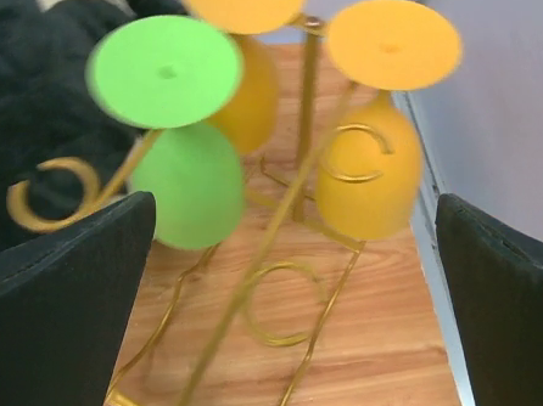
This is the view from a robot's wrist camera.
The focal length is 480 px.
L/R offset to the pillow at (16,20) from the tips? A rough figure will do. Say it as you would aloud.
left: two hundred forty-six millimetres
Given the gripper's current pointing direction, how far ahead of the fingertips is the pillow? A rough figure will do. Say it as you would aloud.
two hundred fifty-six millimetres
